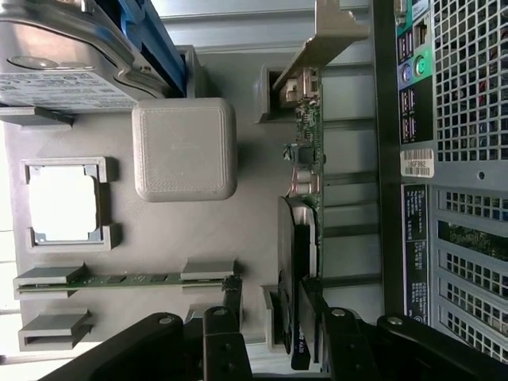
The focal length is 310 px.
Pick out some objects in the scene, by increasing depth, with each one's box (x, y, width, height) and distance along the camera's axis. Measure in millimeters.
1. gray rounded square box: [133, 98, 104, 104], 86 mm
2. blue plastic part: [116, 0, 71, 96], 107 mm
3. silver hard drive: [0, 0, 174, 114], 109 mm
4. gray plastic holder: [18, 308, 73, 44], 207 mm

